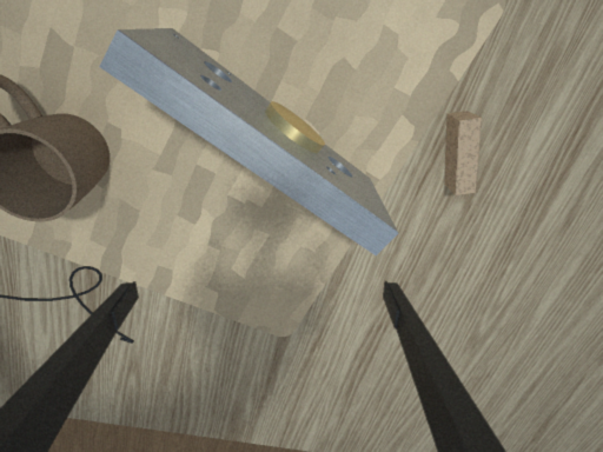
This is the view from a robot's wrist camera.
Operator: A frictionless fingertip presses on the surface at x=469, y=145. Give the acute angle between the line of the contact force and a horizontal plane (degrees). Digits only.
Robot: 90
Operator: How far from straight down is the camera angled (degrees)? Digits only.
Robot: 28
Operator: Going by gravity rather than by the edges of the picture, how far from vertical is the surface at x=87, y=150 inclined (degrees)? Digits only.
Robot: 2
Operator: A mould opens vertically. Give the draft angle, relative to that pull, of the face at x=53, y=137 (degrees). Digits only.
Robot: 0
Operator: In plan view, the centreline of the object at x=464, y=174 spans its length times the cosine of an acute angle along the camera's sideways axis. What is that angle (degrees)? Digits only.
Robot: 82
